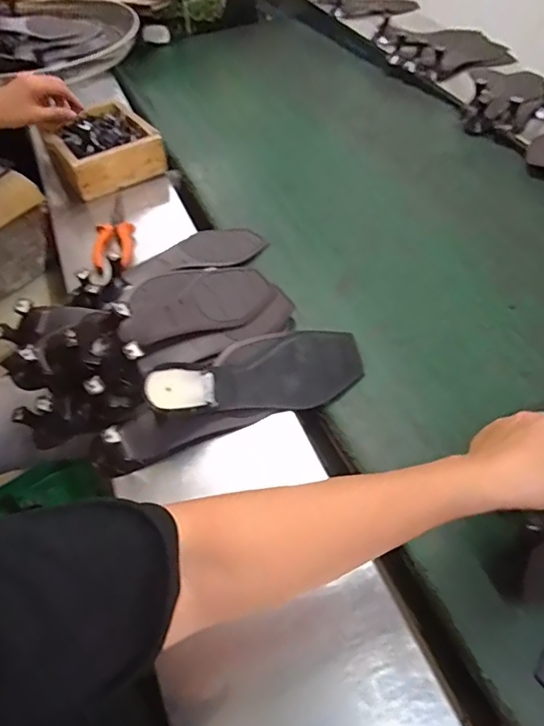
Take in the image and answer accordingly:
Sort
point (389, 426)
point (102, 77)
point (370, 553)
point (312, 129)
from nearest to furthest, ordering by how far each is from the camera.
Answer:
1. point (370, 553)
2. point (389, 426)
3. point (312, 129)
4. point (102, 77)

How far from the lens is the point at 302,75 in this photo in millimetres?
1104

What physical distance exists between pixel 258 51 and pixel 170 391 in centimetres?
116.4

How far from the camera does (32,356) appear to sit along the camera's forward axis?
19.15 inches

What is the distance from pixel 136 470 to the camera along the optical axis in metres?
0.498

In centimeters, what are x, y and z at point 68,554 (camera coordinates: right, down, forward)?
(-9.6, 9.1, 23.3)

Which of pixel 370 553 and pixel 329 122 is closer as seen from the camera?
pixel 370 553

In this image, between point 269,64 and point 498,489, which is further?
point 269,64

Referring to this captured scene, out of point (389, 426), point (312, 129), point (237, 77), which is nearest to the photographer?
point (389, 426)

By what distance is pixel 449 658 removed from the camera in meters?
0.406

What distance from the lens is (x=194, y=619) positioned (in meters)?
0.308

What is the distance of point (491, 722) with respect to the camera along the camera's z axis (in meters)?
0.377

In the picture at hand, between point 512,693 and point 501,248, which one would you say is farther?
point 501,248

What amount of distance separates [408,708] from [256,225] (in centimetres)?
64.2

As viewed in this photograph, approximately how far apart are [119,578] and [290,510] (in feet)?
0.380

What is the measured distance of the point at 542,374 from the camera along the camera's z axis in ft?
1.924

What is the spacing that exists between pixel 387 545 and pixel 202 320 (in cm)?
31.7

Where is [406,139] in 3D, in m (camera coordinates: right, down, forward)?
(0.241, -0.401, 0.930)

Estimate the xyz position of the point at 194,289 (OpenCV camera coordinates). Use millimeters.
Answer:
(-91, -87, 595)

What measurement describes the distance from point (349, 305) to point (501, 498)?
361mm

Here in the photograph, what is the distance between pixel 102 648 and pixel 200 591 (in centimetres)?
7.3

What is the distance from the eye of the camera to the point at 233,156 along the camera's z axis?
92.4 centimetres

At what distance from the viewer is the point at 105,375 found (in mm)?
517
